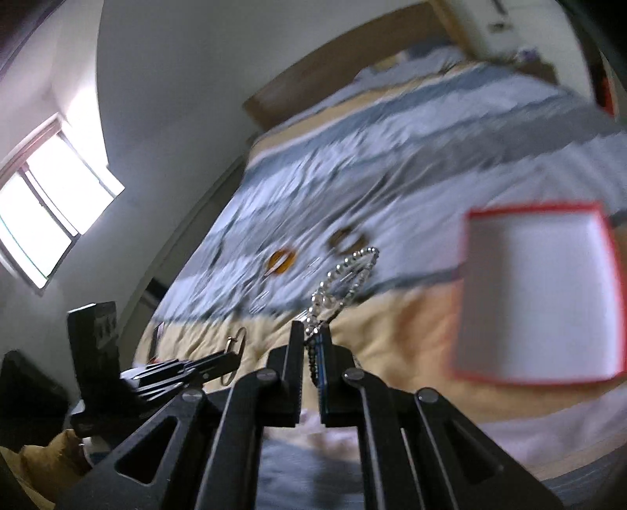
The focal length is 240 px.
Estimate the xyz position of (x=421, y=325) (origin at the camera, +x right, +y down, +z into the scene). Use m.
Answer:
(0.128, 0.072, 0.250)

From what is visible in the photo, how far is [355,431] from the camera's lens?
20.8cm

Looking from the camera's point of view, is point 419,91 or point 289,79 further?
point 289,79

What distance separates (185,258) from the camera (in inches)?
62.41

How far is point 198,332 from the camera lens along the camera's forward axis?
1.807ft

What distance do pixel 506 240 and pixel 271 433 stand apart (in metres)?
0.383

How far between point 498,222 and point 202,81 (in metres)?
2.412

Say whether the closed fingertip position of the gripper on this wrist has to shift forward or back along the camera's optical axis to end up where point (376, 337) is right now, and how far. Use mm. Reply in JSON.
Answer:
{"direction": "forward", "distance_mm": 144}

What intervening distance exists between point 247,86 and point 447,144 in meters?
1.884

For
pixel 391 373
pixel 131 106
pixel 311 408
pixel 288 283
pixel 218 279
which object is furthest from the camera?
pixel 131 106

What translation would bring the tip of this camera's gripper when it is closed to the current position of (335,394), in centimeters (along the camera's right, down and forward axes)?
(0.7, 0.7, -5.7)

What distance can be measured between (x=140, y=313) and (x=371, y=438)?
164.8 cm

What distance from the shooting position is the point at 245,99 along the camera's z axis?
1.678m

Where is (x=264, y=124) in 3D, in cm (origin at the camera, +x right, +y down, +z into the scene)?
(-39.3, -120.3, 181.5)

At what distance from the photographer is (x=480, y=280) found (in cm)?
23.3

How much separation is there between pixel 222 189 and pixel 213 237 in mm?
1152

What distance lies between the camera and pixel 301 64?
133.7 cm

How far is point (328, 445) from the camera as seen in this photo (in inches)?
8.03

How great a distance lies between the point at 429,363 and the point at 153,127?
7.271ft

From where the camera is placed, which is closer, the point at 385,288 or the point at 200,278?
the point at 385,288

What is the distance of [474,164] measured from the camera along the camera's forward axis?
0.336 m

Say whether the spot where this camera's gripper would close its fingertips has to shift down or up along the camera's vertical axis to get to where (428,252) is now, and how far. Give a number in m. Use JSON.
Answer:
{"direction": "up", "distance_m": 0.052}

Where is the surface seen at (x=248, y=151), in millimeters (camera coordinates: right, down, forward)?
(-603, -1106, 2133)

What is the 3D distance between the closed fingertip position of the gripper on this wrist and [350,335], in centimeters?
18.2

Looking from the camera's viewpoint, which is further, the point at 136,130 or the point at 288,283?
the point at 136,130

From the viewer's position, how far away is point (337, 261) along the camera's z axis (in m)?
0.411

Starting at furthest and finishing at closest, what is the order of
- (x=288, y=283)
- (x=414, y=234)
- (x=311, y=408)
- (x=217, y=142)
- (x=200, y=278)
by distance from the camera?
(x=217, y=142) > (x=200, y=278) > (x=288, y=283) > (x=414, y=234) > (x=311, y=408)
